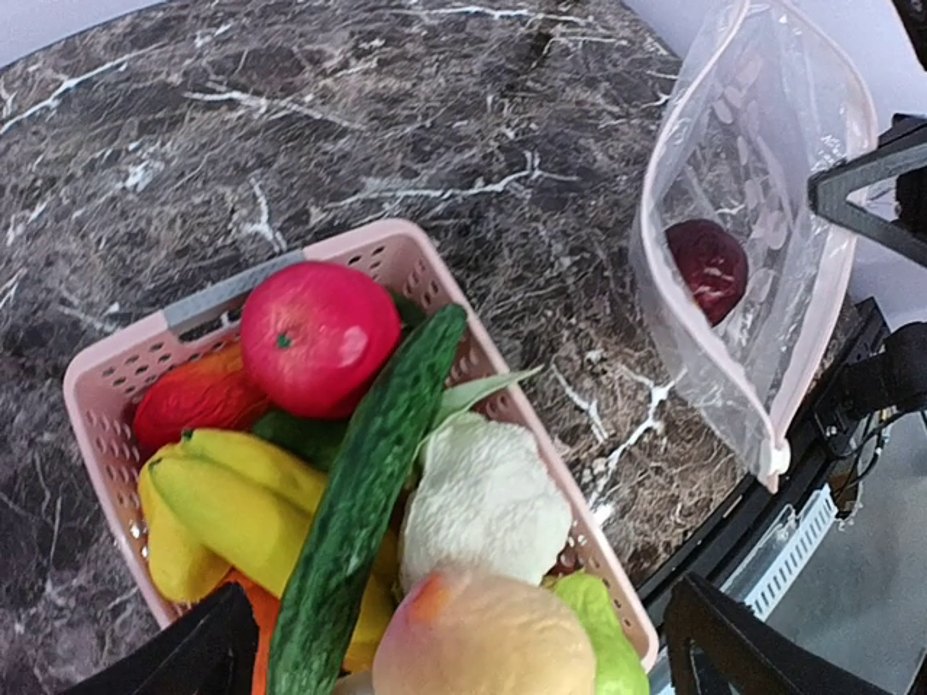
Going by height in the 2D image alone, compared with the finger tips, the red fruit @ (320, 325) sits higher.
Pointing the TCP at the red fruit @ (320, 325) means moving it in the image up.
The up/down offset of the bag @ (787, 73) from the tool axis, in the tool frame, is 13.3 cm up.
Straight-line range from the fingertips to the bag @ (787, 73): 23.9 cm.
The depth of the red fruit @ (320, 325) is 20.3 cm.
